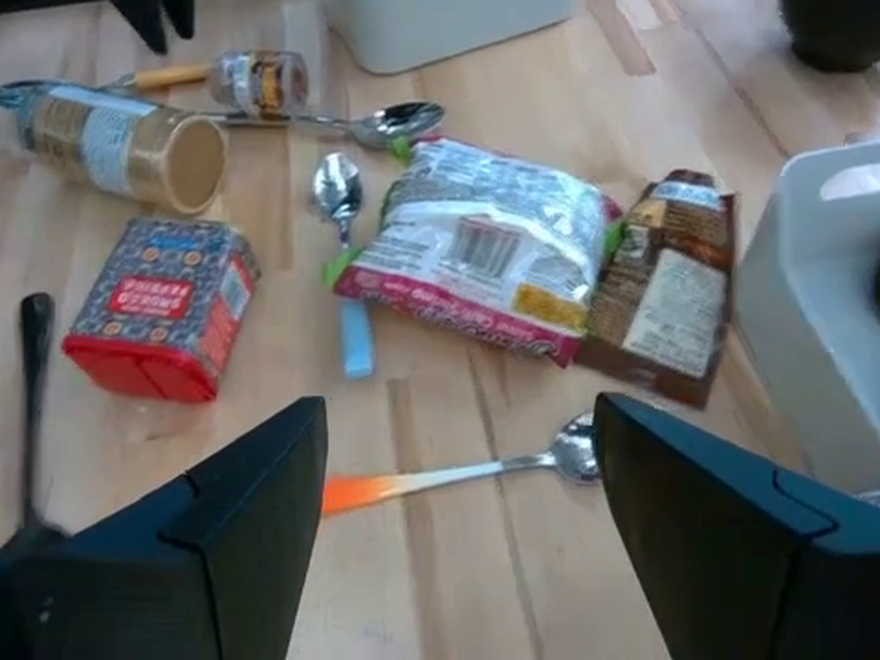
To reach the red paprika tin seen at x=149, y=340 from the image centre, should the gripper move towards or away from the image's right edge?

Away from

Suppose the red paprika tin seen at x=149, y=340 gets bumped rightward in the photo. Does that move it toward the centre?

Yes

